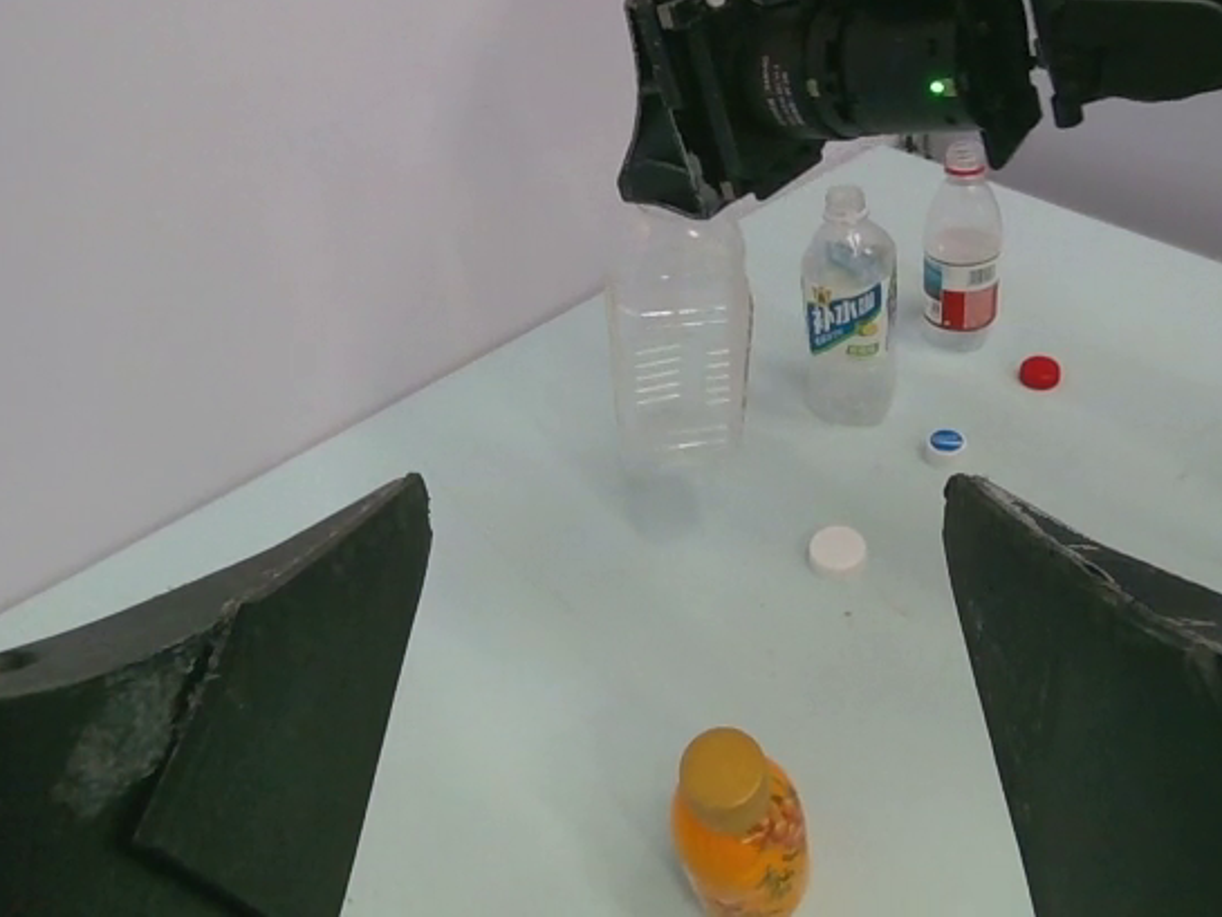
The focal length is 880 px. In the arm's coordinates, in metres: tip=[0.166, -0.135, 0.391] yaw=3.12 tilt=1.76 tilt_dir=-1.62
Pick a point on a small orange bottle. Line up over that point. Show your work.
Small orange bottle: pixel (741, 832)
Spot straight below the gripper: below the image
Offset right in the image ≈ -0.022 m
Offset up in the image ≈ 0.070 m
Image right, in the arm's axes = (cos(yaw), sin(yaw)) = (cos(3.12), sin(3.12)) = (-1.000, 0.022)
Image up, in the arm's axes = (-sin(yaw), cos(yaw)) = (-0.022, -1.000)
Move = offset right × image right + offset up × image up = -0.022 × (-1.000, 0.022) + 0.070 × (-0.022, -1.000) = (0.020, -0.070) m
Goal = tip + move = (0.166, -0.135) + (0.020, -0.070) = (0.186, -0.205) m
Length of the move = √(0.020² + (-0.070)²) = 0.073 m
Already lined up (within 0.02 m)? 0.073 ≥ 0.02, so no
